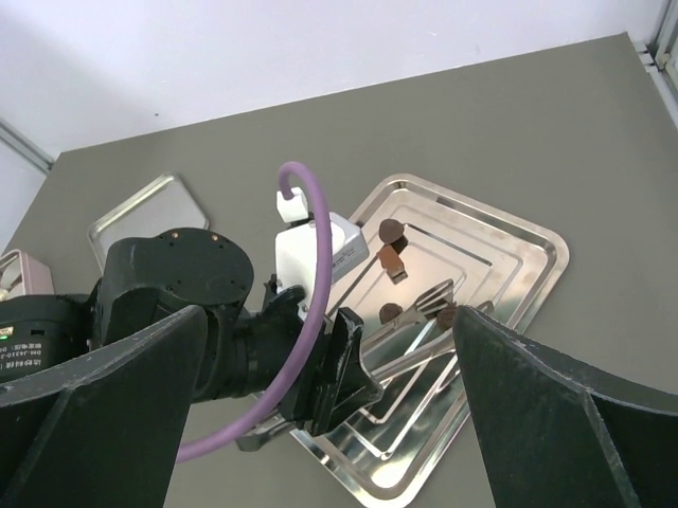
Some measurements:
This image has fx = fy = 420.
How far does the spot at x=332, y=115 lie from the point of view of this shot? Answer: Around 71cm
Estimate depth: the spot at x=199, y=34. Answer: Around 66cm
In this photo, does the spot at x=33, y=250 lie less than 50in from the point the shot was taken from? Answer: Yes
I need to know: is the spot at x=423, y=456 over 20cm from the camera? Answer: Yes
